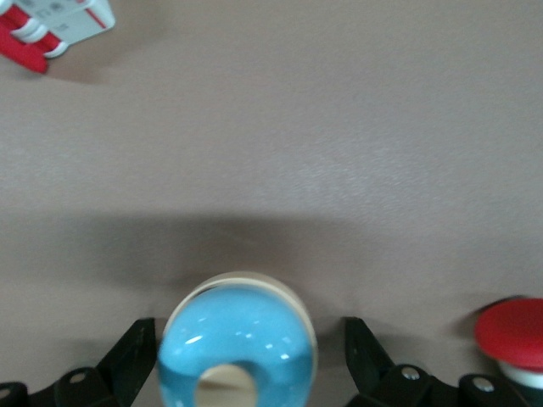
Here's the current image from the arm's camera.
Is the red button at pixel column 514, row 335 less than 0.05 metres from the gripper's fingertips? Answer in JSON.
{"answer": false}
